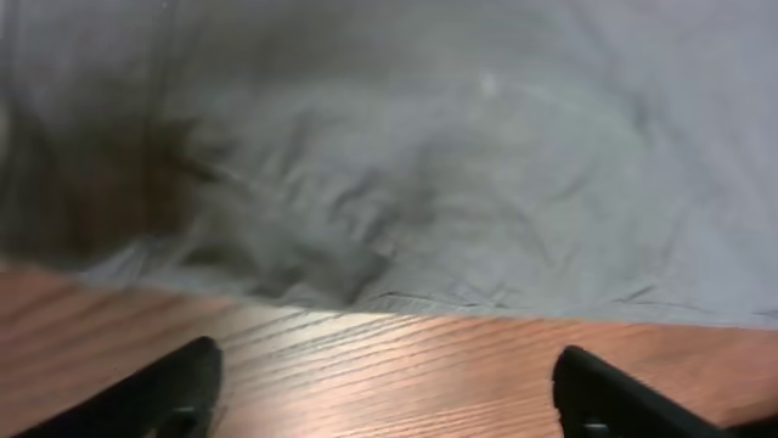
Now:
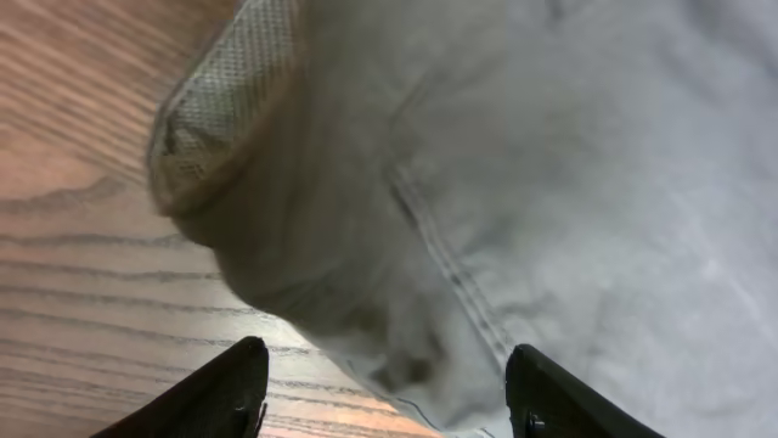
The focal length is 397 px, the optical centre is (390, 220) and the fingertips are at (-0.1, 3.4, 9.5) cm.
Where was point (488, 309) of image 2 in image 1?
[324, 207]
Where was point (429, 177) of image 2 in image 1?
[212, 143]
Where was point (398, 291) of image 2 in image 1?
[247, 228]
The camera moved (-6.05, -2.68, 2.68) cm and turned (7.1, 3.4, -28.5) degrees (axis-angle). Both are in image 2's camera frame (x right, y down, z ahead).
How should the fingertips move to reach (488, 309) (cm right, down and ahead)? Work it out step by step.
In image 1: (324, 207)
Lens distortion: small
Without the rotation = (324, 207) rotated by (-7.1, -3.4, 28.5) degrees = (303, 218)
Parallax in x = 303 - 488 = -185 px
Pixels from centre = 303 - 390 = -87 px
Depth = (focal length · move right - pixels from centre · move ahead) / parallax = (397 · (-6.05) - (-87) · 2.68) / (-185) = (-2401.85 - (-233.16)) / (-185) = -2168.69 / (-185) = 11.7 cm
Right of the camera = (x - centre x) · depth / focal length = (488 - 390) · 11.7 / 397 = 2.9 cm
Down from the camera = (y - centre y) · depth / focal length = (309 - 220) · 11.7 / 397 = 2.6 cm
Offset = (right, down, depth) - fingertips = (2.9, 2.6, 11.7) - (-0.1, 3.4, 9.5) = (3.0, -0.8, 2.2) cm
Between the fingers? no
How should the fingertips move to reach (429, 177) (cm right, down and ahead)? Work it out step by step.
In image 1: (212, 143)
Lens distortion: small
Without the rotation = (212, 143) rotated by (-7.1, -3.4, 28.5) degrees = (236, 109)
Parallax in x = 236 - 429 = -193 px
Pixels from centre = 236 - 390 = -154 px
Depth = (focal length · move right - pixels from centre · move ahead) / parallax = (397 · (-6.05) - (-154) · 2.68) / (-193) = (-2401.85 - (-412.72)) / (-193) = -1989.13 / (-193) = 10.3 cm
Right of the camera = (x - centre x) · depth / focal length = (429 - 390) · 10.3 / 397 = 1.0 cm
Down from the camera = (y - centre y) · depth / focal length = (177 - 220) · 10.3 / 397 = -1.1 cm
Offset = (right, down, depth) - fingertips = (1.0, -1.1, 10.3) - (-0.1, 3.4, 9.5) = (1.1, -4.5, 0.8) cm
Between the fingers? no
